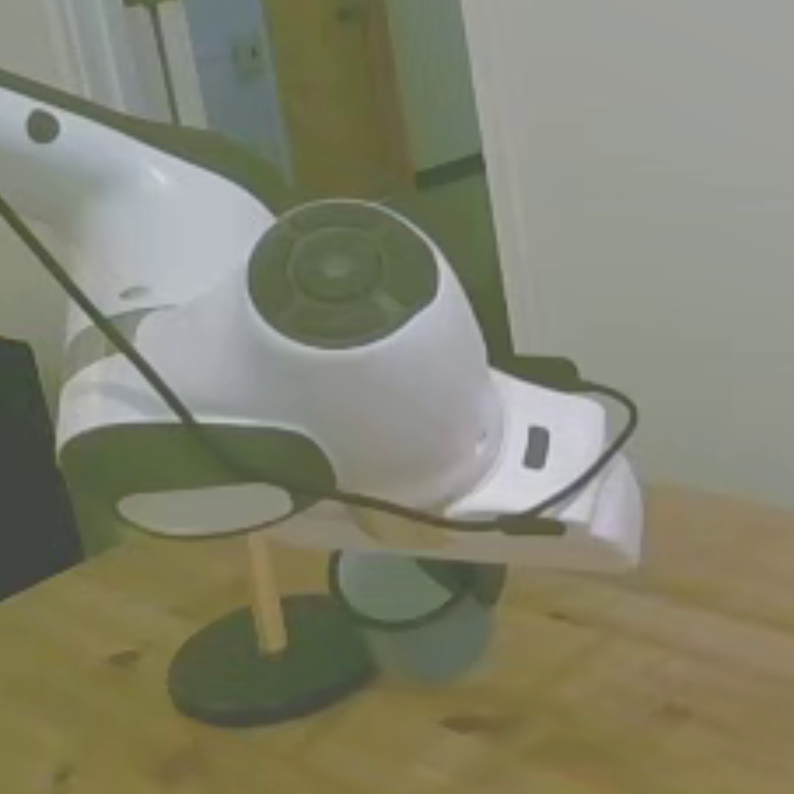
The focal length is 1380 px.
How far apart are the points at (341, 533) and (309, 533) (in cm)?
1.8
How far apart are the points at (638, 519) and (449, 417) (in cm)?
15.8
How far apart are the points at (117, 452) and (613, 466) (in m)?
0.23
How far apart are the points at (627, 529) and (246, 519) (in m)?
0.19
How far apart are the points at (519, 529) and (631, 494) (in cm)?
6.6
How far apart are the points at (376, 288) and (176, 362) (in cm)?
8.4
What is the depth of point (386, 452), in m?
0.55
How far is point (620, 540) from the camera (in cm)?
64.9
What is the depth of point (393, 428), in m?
0.54
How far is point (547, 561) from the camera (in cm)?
69.3
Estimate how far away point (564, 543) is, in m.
0.67
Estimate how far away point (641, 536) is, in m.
0.68
